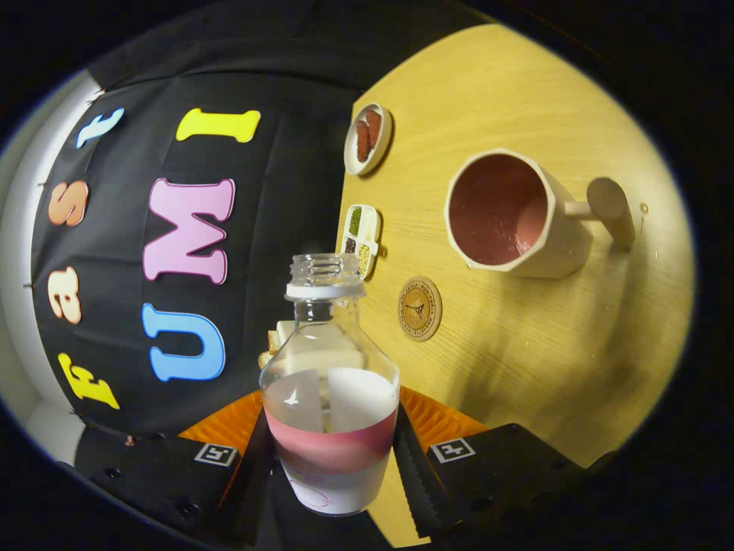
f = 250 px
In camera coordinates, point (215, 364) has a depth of 651 mm.
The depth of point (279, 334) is 507 mm.
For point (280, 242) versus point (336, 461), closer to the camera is point (336, 461).
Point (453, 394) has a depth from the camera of 276 mm.
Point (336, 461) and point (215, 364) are 776 mm apart.
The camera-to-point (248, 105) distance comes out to 588 mm.
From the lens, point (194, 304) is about 612 mm away.
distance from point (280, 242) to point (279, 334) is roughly 331 mm
